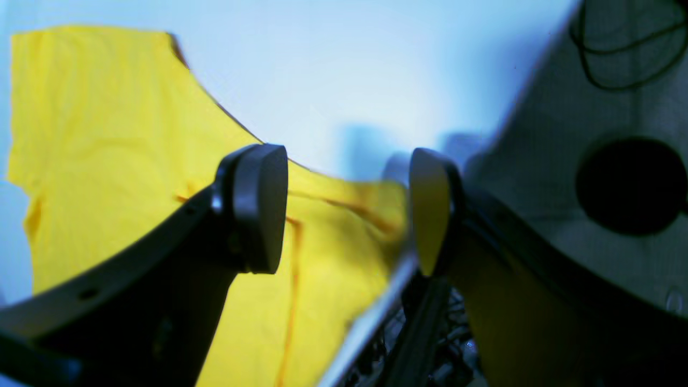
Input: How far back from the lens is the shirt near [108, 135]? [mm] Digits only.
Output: 254
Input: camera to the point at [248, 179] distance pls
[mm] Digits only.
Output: 83
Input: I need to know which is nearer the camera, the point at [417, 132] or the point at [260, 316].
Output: point at [417, 132]
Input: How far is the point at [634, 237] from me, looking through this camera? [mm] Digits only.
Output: 657
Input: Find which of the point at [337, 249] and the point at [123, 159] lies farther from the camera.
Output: point at [123, 159]
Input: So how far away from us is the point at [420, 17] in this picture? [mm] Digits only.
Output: 136
